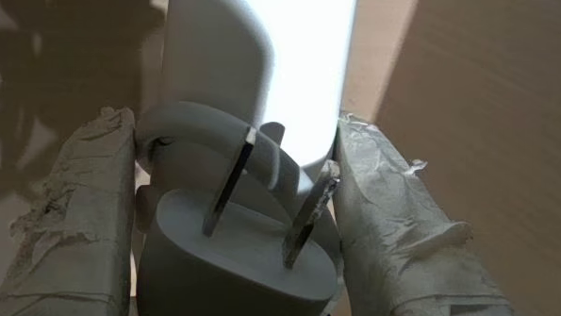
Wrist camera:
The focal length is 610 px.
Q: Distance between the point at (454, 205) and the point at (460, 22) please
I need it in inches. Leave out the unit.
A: 3.0
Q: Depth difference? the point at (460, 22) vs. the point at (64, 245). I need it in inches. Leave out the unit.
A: 7.0
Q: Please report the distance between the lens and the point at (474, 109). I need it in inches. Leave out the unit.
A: 10.3
